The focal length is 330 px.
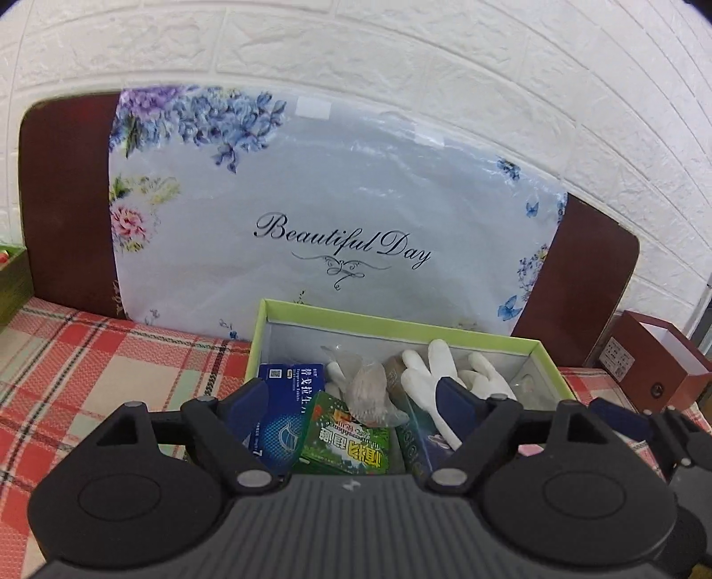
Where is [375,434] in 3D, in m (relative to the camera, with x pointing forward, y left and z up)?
(0.213, -0.017, -0.091)

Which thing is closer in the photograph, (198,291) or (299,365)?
(299,365)

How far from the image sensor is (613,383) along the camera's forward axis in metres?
0.41

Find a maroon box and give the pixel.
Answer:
[645, 361]

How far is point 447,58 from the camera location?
0.790ft

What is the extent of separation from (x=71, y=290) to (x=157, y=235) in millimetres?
159

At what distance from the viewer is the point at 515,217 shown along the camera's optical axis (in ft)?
1.02

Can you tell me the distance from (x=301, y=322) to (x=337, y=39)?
25.4cm

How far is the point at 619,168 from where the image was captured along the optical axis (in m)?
0.31

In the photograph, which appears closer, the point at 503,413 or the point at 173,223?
the point at 503,413

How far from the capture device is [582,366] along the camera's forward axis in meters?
0.46

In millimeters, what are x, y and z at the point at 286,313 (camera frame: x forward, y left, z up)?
(261, 52, -10)

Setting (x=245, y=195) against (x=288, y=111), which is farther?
(x=245, y=195)

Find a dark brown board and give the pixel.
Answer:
(66, 200)

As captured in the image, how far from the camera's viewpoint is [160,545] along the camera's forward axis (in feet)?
0.12

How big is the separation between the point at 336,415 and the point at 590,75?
454 mm

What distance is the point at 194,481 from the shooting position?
0.183 feet

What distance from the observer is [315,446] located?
181 mm

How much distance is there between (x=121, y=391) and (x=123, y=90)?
28.0 centimetres
